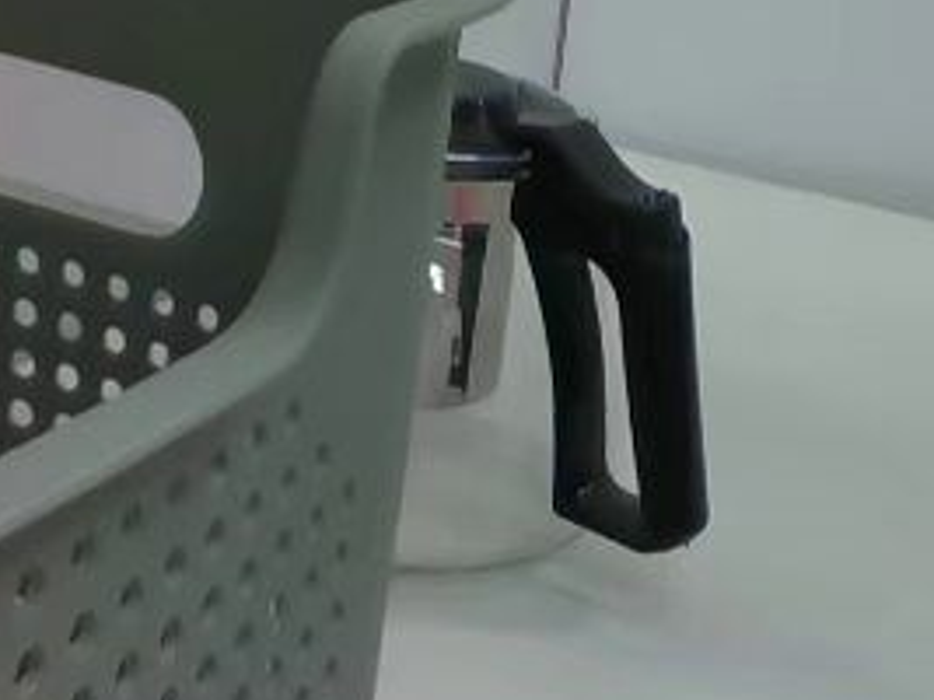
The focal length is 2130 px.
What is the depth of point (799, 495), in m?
0.635
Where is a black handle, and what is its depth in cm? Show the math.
Location: (582, 208)
Opposite edges: (560, 100), (662, 550)
Size in pixels = √((662 - 560)² + (550 - 100)²) = 461 px
Physical size ≈ 11.7 cm
Depth = focal length · physical size / size in pixels = 2130 · 11.7 / 461 = 54.1 cm
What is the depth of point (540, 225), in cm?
52.5
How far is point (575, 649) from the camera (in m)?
0.533
